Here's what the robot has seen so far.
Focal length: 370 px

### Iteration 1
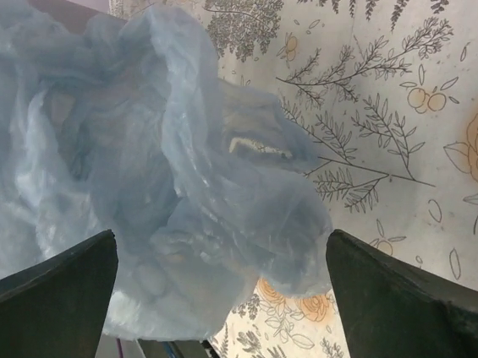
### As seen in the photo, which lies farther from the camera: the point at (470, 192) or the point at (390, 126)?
The point at (390, 126).

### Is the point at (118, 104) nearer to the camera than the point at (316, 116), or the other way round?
The point at (118, 104).

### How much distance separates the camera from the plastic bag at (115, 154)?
17.7 centimeters.


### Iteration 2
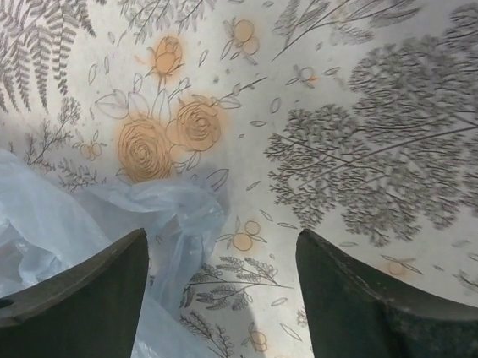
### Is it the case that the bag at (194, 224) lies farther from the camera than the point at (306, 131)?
Yes.

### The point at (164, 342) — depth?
16.5 centimeters.


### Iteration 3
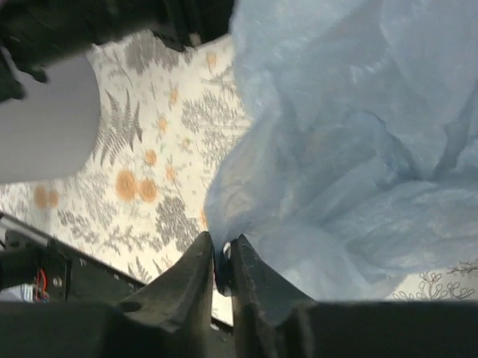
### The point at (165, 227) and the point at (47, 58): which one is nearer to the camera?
The point at (47, 58).

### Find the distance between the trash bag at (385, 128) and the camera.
23.5 centimeters.

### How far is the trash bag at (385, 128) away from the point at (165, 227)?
27.2 centimeters.


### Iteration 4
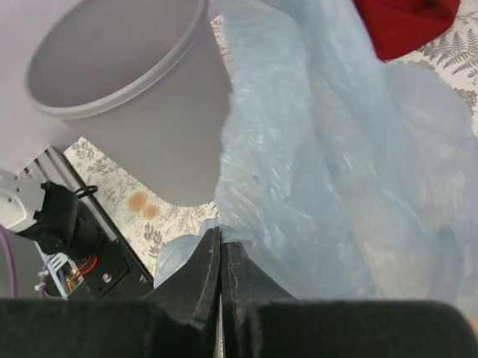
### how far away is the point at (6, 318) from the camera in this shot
3.1 centimeters.

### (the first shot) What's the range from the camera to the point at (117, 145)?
17.8 centimeters.

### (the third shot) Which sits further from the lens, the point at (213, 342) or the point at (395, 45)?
The point at (213, 342).

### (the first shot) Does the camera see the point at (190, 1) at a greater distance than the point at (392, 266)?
Yes.

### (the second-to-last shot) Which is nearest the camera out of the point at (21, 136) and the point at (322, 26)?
The point at (322, 26).

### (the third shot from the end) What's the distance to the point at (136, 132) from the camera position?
21.3 centimeters.

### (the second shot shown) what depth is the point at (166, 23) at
18.9 centimeters.

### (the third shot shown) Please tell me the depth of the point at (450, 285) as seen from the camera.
26.5 centimeters.

